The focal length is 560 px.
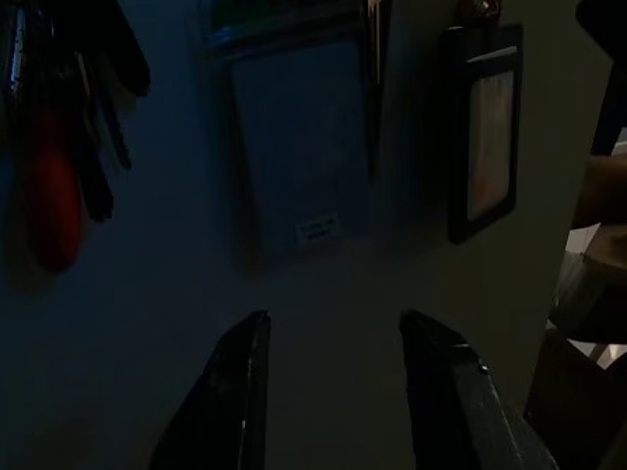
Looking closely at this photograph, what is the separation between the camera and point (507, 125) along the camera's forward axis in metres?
0.286

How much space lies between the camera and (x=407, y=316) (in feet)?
0.349

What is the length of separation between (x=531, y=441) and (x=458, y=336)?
0.077 ft

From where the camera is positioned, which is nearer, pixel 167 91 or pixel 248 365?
pixel 248 365

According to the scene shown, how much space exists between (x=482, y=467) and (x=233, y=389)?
0.035 metres

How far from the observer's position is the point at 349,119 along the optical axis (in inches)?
8.07

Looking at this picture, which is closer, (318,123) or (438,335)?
(438,335)

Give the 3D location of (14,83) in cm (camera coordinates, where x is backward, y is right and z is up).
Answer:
(-13.3, -7.2, 3.6)

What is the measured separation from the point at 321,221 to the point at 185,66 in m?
0.077

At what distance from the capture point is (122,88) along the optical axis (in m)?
0.155

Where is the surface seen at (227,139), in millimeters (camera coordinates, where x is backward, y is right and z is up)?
(-186, -28, 31)

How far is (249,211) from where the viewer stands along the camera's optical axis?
0.200 meters

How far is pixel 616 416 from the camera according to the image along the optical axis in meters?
0.911

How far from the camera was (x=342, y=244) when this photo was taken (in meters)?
0.238

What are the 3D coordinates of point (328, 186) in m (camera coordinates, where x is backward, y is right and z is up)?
(-0.211, 0.005, 0.018)

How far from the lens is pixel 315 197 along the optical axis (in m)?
0.210

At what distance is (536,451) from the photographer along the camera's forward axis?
0.070 m

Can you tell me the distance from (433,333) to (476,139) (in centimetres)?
19.3

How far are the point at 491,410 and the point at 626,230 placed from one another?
88.3 centimetres

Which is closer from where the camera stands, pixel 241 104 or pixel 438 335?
pixel 438 335
